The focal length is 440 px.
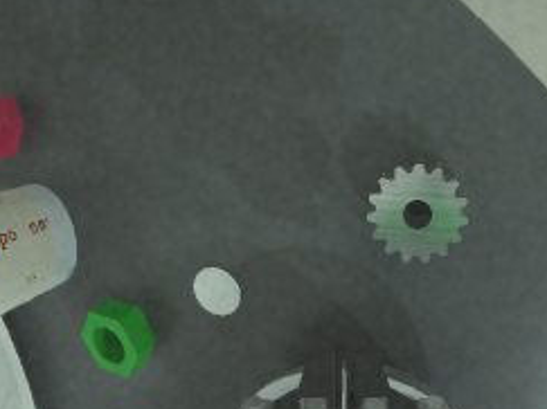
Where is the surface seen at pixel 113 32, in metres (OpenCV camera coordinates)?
(-0.074, -0.076, 0.179)

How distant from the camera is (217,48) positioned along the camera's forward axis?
0.16 meters

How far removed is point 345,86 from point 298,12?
0.109 ft

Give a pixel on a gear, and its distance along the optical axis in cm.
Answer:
(426, 189), 13.1 cm

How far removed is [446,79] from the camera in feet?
0.45

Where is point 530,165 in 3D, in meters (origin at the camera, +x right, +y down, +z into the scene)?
(0.089, -0.013, 0.134)

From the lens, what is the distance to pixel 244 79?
6.41 inches

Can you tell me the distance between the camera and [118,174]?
0.19m

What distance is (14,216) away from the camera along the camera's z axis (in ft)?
0.59

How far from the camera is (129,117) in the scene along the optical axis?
184 mm

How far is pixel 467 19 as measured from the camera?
0.13 meters

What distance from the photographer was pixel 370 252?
0.16 metres

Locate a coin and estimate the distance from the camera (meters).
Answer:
[217,291], 0.185 meters

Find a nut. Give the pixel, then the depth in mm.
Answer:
(129, 331), 193 mm
